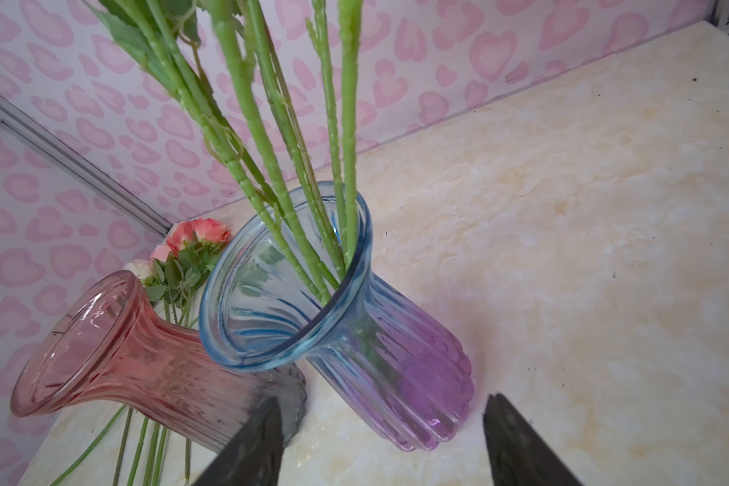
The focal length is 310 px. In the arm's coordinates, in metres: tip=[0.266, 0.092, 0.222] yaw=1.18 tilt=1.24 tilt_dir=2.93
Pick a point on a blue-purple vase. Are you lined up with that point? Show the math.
Blue-purple vase: at (397, 365)
Where the gripper would land if it went straight down: (502, 482)
Error right in the image ≈ -0.029 m
Error up in the image ≈ 0.047 m
Image right, in the arm's axes = (cos(yaw), sin(yaw)) = (cos(1.18), sin(1.18)) = (0.381, 0.925)
Image up, in the arm's axes = (-sin(yaw), cos(yaw)) = (-0.925, 0.381)
Move = error right × image right + error up × image up = -0.029 × (0.381, 0.925) + 0.047 × (-0.925, 0.381) = (-0.055, -0.009) m
Target = tip + move = (0.266, 0.092) + (-0.055, -0.009) = (0.211, 0.083) m
Distance to move = √((-0.055)² + (-0.009)²) = 0.056 m
Lined up (within 0.02 m)? 0.056 ≥ 0.02, so no
